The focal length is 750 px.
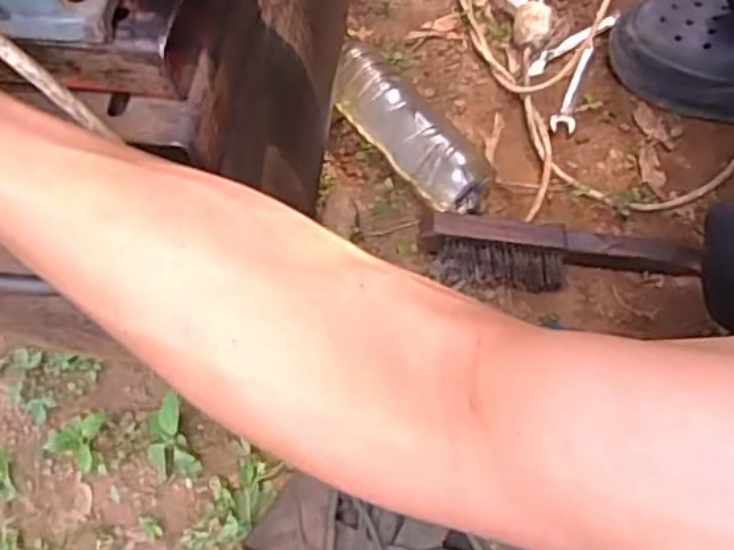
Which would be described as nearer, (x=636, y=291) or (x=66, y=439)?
(x=66, y=439)

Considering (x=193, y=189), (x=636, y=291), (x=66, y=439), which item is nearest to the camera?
(x=193, y=189)

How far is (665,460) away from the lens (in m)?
0.174

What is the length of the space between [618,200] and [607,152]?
5.4 centimetres

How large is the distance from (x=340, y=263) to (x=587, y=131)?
1.670 ft

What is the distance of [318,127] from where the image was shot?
0.456 m

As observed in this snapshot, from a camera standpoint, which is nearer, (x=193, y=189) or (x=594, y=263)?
(x=193, y=189)

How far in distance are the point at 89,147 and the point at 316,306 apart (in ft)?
0.335

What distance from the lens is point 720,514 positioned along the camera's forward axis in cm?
16.8

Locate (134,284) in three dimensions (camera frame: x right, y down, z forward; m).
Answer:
(-0.071, 0.002, 0.233)

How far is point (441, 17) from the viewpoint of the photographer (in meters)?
0.741

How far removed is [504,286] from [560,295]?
0.156 feet

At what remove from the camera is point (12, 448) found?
0.580m

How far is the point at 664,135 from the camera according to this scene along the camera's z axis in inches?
27.08

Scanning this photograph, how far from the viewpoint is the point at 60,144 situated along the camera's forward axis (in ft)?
0.840

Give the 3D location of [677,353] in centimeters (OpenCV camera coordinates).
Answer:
(7.9, 1.9, 19.0)

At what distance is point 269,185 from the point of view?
1.293ft

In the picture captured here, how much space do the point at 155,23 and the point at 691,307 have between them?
1.608ft

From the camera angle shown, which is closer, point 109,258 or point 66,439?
point 109,258

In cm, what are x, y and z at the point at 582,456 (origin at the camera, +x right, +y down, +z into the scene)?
(5.3, 4.3, 18.5)

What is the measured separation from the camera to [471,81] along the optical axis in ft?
2.340

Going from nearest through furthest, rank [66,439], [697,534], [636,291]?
[697,534] → [66,439] → [636,291]

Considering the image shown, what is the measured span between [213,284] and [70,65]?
0.491 feet
